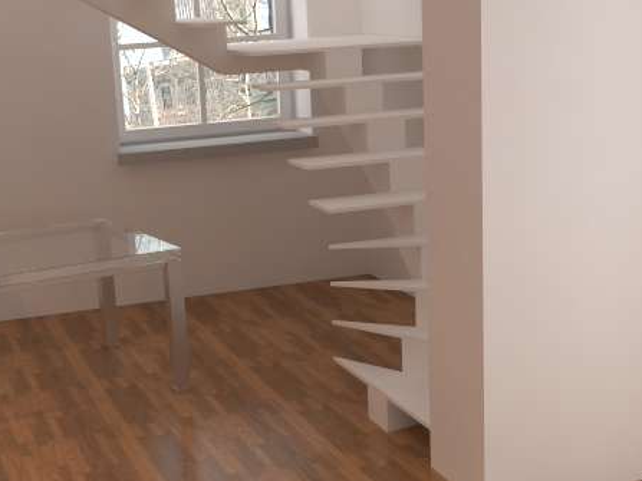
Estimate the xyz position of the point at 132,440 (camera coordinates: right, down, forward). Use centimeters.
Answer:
(-87, 93, 585)

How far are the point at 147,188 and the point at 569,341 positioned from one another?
13.2 ft

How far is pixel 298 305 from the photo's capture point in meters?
8.17

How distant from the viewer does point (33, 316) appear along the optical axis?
26.8ft

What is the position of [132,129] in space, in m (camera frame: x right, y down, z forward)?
(-1.25, -0.73, 8.52)

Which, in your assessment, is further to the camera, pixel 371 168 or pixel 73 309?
pixel 73 309

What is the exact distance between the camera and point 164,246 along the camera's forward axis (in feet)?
21.2

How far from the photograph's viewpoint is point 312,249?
8.76 metres

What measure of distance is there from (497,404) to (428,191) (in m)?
0.89

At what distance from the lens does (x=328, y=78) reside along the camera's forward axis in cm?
739

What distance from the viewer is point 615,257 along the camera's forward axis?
4915 millimetres

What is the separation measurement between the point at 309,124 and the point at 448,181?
77.0 inches

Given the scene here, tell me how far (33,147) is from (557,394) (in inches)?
167

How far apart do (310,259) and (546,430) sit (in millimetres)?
3974

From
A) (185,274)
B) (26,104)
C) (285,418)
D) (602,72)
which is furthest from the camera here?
(185,274)

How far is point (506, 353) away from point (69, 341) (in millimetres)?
3521

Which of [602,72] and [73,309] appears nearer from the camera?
[602,72]

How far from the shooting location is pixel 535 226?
477 cm

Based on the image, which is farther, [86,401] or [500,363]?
[86,401]

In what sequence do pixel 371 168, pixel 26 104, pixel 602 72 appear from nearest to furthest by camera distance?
pixel 602 72 < pixel 371 168 < pixel 26 104

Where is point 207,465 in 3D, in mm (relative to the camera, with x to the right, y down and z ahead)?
(-495, 984, 5493)

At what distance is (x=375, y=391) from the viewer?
19.4 feet

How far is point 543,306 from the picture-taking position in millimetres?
4847
